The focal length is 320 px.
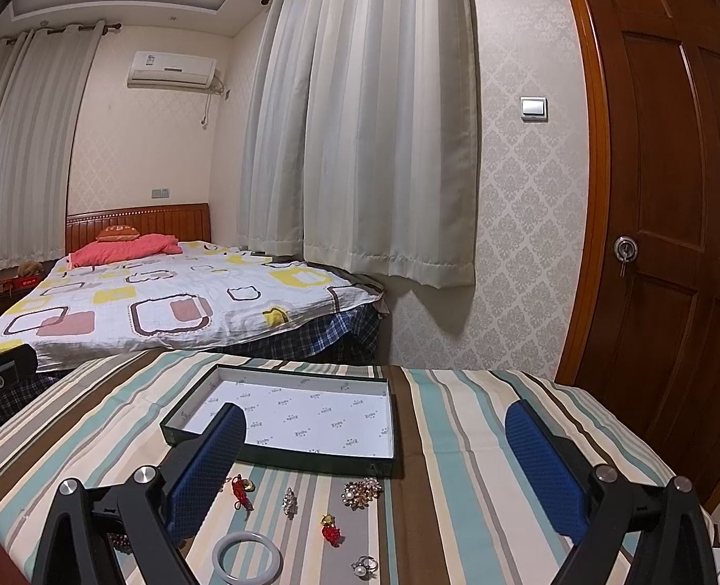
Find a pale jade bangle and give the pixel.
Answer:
[246,560]

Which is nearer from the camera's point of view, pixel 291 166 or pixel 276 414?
pixel 276 414

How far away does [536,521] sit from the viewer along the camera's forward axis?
259 mm

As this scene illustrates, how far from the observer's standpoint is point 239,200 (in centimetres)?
191.3

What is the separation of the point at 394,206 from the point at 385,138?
10.43 inches

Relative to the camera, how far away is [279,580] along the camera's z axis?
0.198 metres

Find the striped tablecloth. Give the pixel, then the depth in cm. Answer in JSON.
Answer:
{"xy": [461, 508], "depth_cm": 29.6}

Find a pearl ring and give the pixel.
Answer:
[364, 566]

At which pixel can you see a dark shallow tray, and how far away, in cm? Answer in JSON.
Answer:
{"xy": [331, 464], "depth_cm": 35.1}

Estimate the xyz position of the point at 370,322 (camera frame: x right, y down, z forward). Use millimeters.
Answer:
(43, 120, 1281)

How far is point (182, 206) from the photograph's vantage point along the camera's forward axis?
2.510m

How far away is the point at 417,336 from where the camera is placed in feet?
3.923

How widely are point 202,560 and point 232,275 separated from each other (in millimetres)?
1185

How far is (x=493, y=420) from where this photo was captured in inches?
18.83

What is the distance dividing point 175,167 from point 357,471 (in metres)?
2.995

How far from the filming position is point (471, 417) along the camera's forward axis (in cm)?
48.9

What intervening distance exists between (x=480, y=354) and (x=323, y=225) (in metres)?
0.841

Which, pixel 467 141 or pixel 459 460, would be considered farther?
pixel 467 141

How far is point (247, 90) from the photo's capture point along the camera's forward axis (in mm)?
2101

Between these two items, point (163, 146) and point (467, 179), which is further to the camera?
point (163, 146)

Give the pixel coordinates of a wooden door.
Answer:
(697, 222)

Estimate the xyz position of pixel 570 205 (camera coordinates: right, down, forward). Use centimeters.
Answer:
(58.9, -25.8, 74.1)
